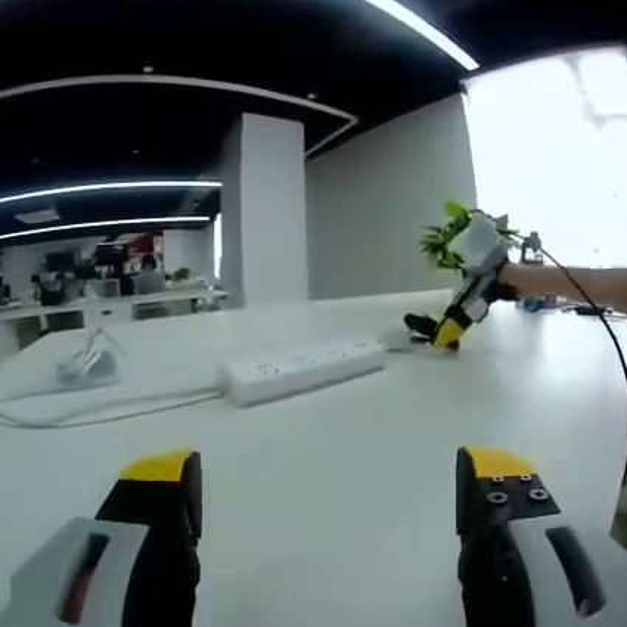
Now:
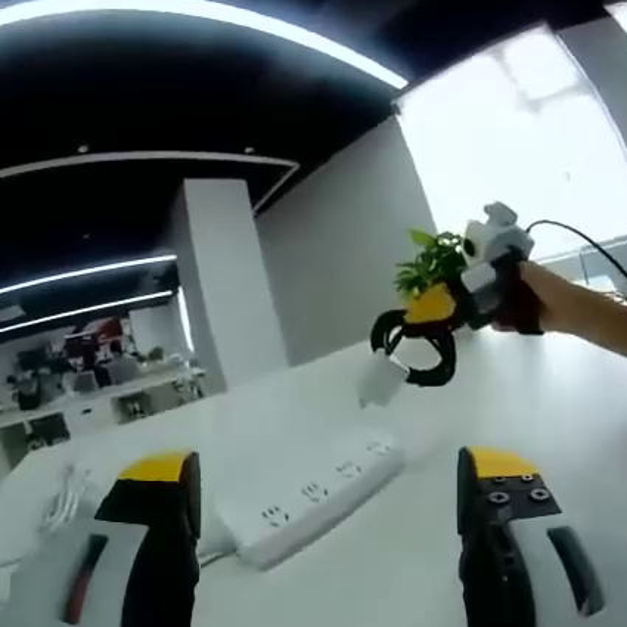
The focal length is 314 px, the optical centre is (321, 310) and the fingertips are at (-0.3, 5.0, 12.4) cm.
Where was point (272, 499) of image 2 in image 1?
[267, 360]
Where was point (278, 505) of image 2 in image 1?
[271, 362]
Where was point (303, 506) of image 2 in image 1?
[292, 367]
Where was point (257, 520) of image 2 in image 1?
[251, 369]
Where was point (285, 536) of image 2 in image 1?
[271, 385]
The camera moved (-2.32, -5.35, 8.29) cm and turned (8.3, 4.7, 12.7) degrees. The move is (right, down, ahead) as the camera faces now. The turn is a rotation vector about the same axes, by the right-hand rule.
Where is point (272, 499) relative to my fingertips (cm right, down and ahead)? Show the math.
Match in image 1: (267, 360)
Lens distortion: too large to triangulate
Depth ≈ 24.8 cm
Right of the camera ≈ -4.5 cm
Down from the camera ≈ 17.4 cm
Offset = (right, down, depth) - fingertips = (-4.5, 17.4, 24.8) - (-0.3, 5.0, 12.4) = (-4.2, 12.4, 12.4) cm
Is that point where the fingertips would close? no
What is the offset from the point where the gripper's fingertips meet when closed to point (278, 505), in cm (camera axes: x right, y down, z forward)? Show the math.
Match in image 1: (271, 362)
Lens distortion: too large to triangulate
Depth ≈ 23.8 cm
Right of the camera ≈ -3.9 cm
Down from the camera ≈ 17.3 cm
Offset = (right, down, depth) - fingertips = (-3.9, 17.3, 23.8) - (-0.3, 5.0, 12.4) = (-3.6, 12.3, 11.4) cm
Is that point where the fingertips would close? no
